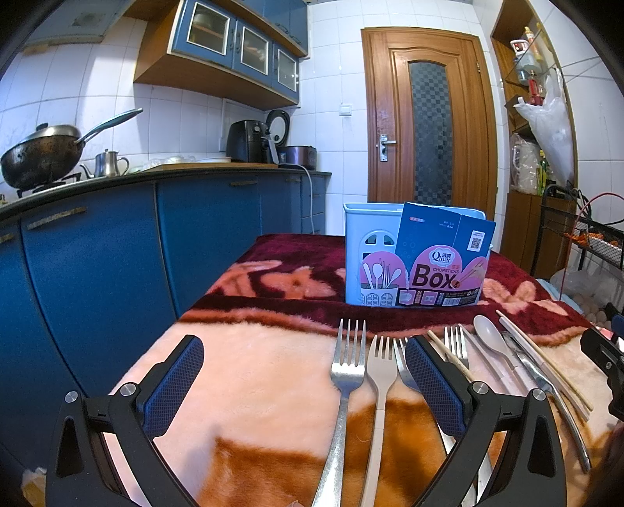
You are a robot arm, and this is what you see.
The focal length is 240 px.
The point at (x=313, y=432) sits 12 centimetres from the camera.
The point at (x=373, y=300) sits 27 centimetres from the camera.
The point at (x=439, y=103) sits 109 centimetres from the camera.
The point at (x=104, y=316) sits 42 centimetres from the camera.
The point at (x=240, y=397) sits 15 centimetres from the camera.
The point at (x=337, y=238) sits 55 centimetres from the camera.
